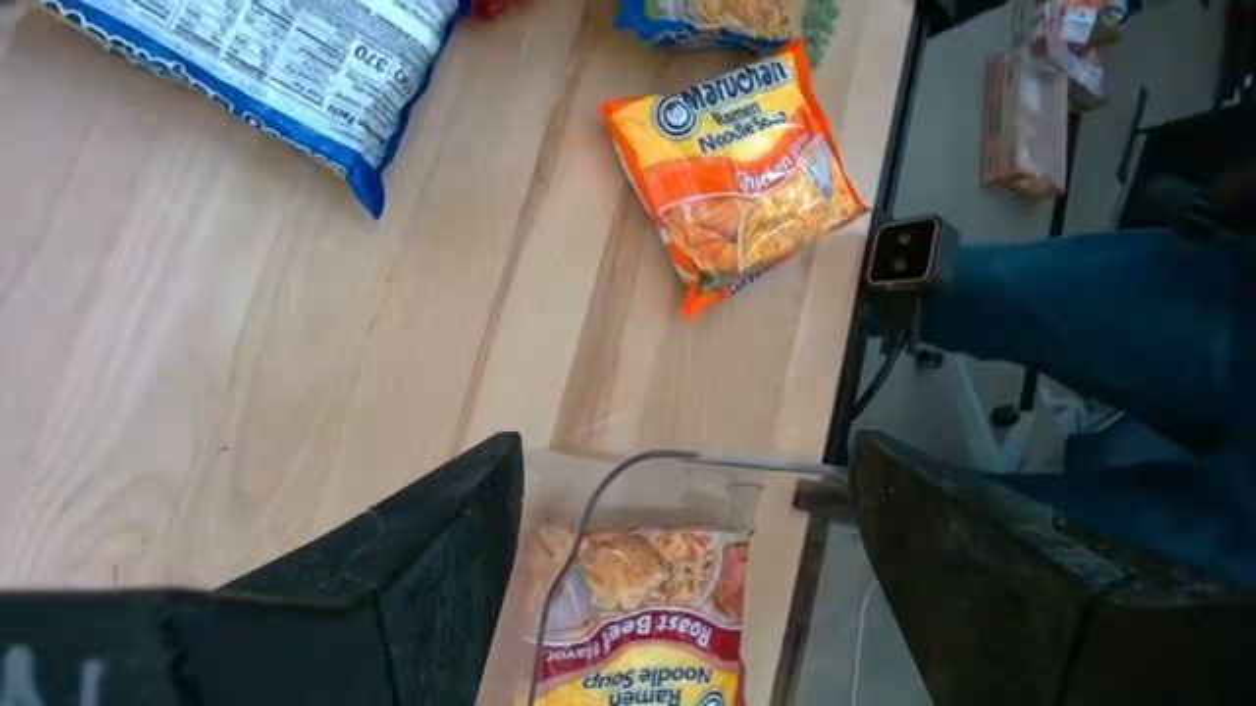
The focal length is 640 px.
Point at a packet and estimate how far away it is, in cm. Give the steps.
Position in the image: (727, 146)
Opposite edges: (703, 83), (775, 264)
Apparent size = √((775 - 703)² + (264 - 83)²) = 195 px
Real size ≈ 10.0 cm
Depth = focal length × real size / apparent size = 640 × 10.0 / 195 = 32.8 cm
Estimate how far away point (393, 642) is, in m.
0.062
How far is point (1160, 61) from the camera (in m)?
2.395
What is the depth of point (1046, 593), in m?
0.063
